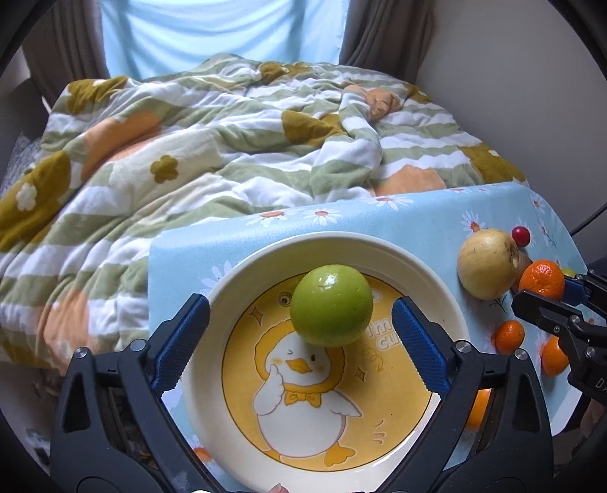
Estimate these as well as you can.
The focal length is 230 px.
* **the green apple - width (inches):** 1.9
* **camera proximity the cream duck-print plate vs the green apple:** green apple
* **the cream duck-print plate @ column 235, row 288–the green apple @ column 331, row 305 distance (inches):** 2.5
